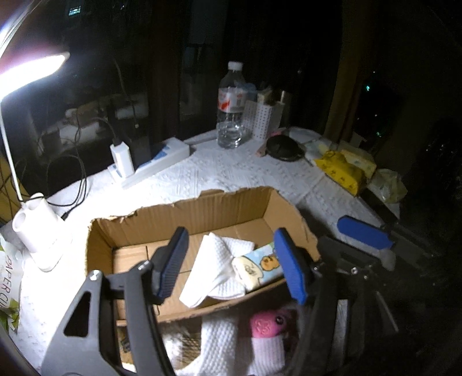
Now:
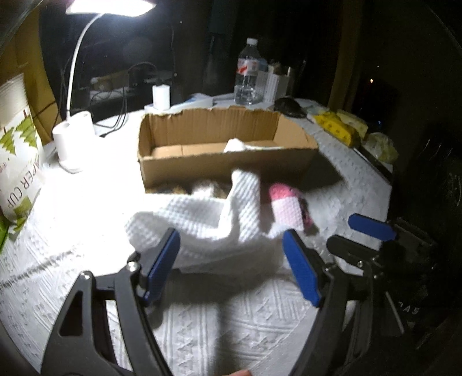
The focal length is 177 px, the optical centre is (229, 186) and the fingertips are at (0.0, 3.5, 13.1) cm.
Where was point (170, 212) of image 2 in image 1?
out of view
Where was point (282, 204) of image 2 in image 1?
[264, 344]
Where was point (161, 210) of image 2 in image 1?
out of view
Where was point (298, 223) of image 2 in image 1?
[279, 360]
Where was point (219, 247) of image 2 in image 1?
out of view
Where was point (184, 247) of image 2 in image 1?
out of view
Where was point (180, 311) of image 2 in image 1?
out of view
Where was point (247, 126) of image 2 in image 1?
[227, 211]
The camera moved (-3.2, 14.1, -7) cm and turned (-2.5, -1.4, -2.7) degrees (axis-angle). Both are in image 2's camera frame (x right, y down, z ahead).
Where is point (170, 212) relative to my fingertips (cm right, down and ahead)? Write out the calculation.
Match in image 1: out of view, so can't triangulate
Estimated depth ≈ 13.0 cm
Right of the camera ≈ -4.5 cm
Down from the camera ≈ 2.0 cm
Offset = (right, down, depth) - fingertips = (-4.5, 2.0, 13.0) - (0.0, 3.5, 13.1) = (-4.5, -1.5, -0.1) cm
Between the fingers? maybe
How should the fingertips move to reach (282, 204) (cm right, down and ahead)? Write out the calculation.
Match in image 1: (264, 344)
Lens distortion: too large to triangulate
Estimated depth ≈ 20.5 cm
Right of the camera ≈ 6.4 cm
Down from the camera ≈ 2.2 cm
Offset = (right, down, depth) - fingertips = (6.4, 2.2, 20.5) - (0.0, 3.5, 13.1) = (6.4, -1.3, 7.4) cm
Between the fingers? no
